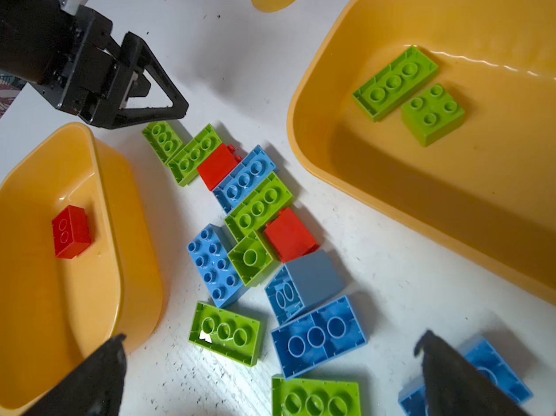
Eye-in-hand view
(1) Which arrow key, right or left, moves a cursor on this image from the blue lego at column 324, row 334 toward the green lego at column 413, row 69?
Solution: right
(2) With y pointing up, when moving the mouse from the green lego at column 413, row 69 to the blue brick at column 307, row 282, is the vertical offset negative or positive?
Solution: negative
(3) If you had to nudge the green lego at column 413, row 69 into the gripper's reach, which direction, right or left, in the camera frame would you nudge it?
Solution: left
